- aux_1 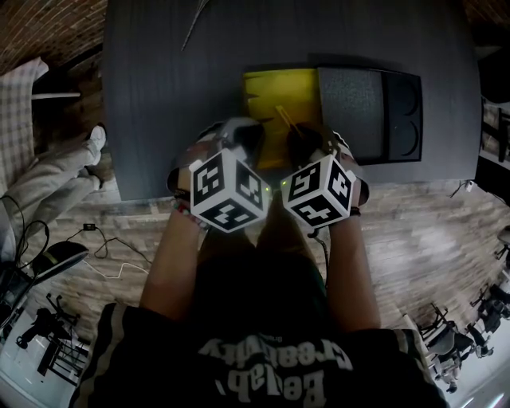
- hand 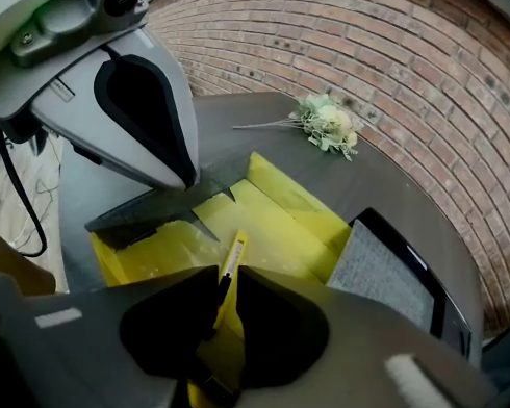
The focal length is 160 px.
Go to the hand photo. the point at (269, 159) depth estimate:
11.1 inches
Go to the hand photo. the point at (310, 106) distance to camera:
14.6 inches
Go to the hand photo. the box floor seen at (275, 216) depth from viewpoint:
7.8 inches
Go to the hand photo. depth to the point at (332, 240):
7.2 inches
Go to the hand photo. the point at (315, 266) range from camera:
6.7 inches
